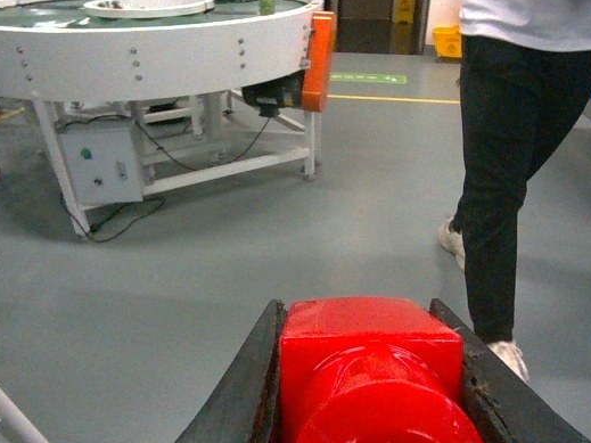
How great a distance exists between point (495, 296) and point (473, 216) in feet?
0.817

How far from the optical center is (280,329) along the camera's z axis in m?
0.089

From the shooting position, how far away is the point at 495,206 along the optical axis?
1.204m

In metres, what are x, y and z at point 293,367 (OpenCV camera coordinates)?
(0.000, 0.025, 0.077)

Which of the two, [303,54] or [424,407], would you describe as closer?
[424,407]

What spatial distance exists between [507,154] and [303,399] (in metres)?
1.215

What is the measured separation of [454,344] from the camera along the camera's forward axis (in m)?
0.080

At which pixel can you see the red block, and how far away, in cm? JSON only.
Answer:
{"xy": [372, 399], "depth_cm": 6.3}

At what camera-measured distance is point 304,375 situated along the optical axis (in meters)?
0.077

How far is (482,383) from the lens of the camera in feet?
0.240

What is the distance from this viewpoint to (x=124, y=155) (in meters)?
1.817

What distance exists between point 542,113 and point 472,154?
20.9cm

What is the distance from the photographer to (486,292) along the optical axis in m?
1.302

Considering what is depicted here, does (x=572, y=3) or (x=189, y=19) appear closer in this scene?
(x=572, y=3)

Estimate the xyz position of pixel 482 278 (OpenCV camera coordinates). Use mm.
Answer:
(536, 165, 1294)

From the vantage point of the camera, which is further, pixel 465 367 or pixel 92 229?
pixel 92 229

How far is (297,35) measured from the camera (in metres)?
1.921

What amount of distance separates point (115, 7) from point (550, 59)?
2.176 meters
